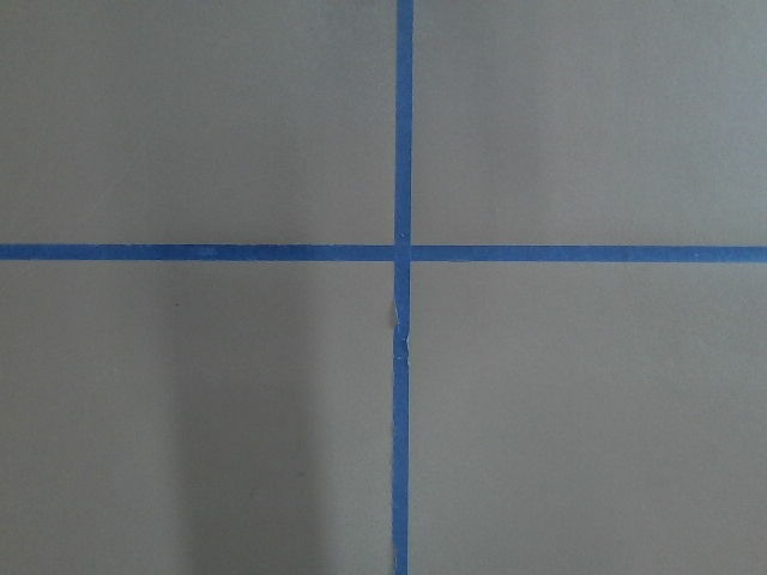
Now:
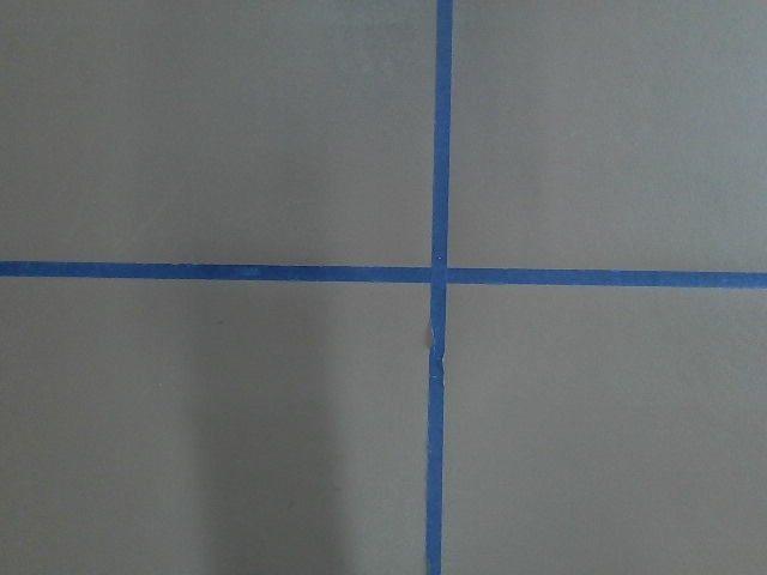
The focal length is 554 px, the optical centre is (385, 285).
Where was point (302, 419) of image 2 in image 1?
[263, 403]
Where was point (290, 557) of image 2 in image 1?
[254, 544]
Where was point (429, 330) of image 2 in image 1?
[393, 309]
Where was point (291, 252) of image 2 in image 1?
[249, 230]
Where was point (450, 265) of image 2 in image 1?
[413, 242]
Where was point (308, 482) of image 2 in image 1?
[271, 467]
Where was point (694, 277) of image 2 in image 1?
[665, 251]
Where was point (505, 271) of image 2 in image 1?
[470, 248]
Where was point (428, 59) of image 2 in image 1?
[388, 26]
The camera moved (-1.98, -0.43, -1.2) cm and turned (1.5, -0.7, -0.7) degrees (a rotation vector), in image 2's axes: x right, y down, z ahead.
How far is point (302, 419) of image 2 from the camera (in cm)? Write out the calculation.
In image 1: (263, 403)
Lens distortion: small
Corrected for the turn = (263, 403) rotated by (-1.5, 0.7, 0.7) degrees = (268, 416)
Shift in x = 268 - 302 = -34 px
Pixels from centre = 268 - 385 = -117 px
Depth = (focal length * move right - pixels from centre * move ahead) / shift = (554 * (-1.98) - (-117) * (-1.2)) / (-34) = (-1096.92 - 140.4) / (-34) = -1237.32 / (-34) = 36.4 cm
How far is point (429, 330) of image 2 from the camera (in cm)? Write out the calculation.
In image 1: (393, 309)
Lens distortion: small
Corrected for the turn = (393, 309) rotated by (-1.5, 0.7, 0.7) degrees = (399, 324)
Shift in x = 399 - 429 = -30 px
Pixels from centre = 399 - 385 = 14 px
Depth = (focal length * move right - pixels from centre * move ahead) / shift = (554 * (-1.98) - 14 * (-1.2)) / (-30) = (-1096.92 - (-16.8)) / (-30) = -1080.12 / (-30) = 36.0 cm
